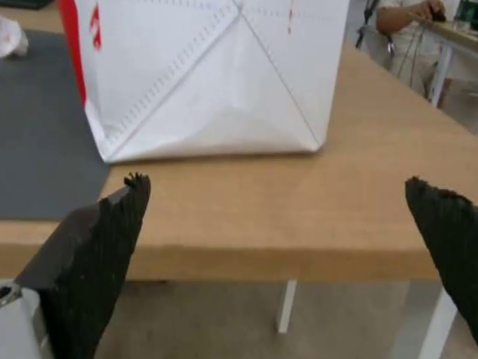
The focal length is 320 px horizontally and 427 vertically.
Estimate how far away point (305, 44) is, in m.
0.260
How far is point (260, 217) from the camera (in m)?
0.228
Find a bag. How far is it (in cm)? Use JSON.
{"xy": [202, 51], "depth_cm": 23.9}
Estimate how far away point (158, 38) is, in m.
0.232
